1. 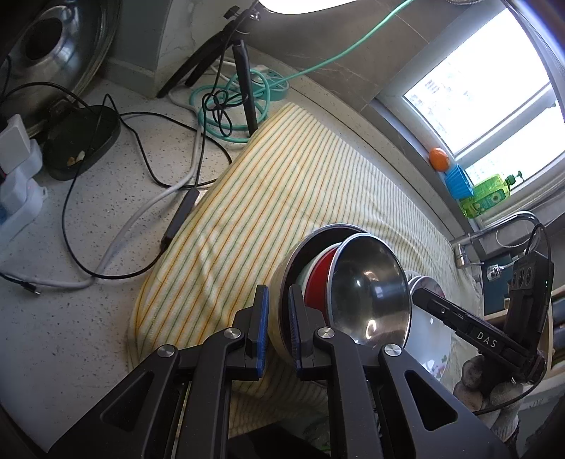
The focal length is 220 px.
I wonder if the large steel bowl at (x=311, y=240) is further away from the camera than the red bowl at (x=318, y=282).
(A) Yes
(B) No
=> (A) Yes
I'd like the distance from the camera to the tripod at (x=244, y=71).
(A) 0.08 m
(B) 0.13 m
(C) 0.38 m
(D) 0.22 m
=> (D) 0.22 m
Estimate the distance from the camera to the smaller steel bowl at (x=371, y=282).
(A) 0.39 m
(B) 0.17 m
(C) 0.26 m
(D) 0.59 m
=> (B) 0.17 m
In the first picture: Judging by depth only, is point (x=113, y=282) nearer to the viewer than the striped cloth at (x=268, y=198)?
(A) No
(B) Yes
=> (B) Yes
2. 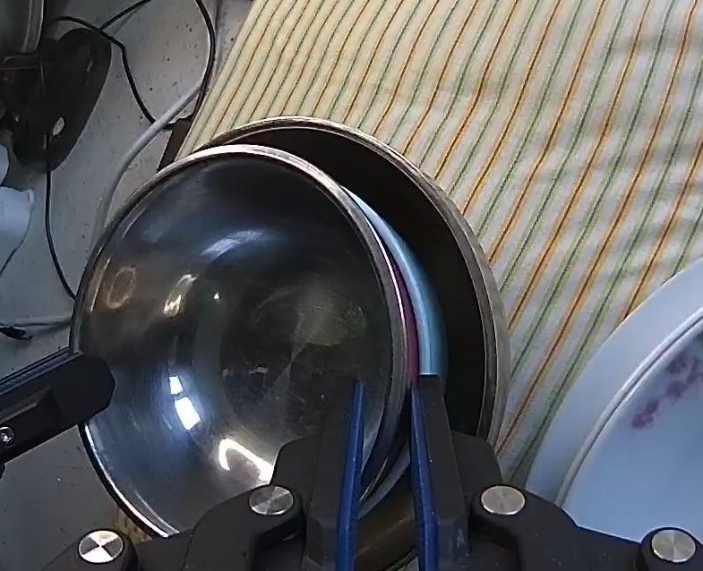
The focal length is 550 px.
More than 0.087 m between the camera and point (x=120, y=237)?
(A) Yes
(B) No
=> (A) Yes
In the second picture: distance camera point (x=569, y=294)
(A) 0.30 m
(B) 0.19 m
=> (B) 0.19 m
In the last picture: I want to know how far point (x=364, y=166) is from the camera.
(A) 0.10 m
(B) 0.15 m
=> (B) 0.15 m
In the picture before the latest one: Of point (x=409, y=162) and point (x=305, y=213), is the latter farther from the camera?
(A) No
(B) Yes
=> (A) No
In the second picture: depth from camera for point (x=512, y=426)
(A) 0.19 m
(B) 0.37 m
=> (A) 0.19 m
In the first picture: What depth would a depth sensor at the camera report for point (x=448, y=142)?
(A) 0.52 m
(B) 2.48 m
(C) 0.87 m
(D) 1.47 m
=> (A) 0.52 m
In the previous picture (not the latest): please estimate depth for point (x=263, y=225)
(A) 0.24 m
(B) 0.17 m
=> (A) 0.24 m
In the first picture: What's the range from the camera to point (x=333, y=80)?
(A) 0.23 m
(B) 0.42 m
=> (B) 0.42 m
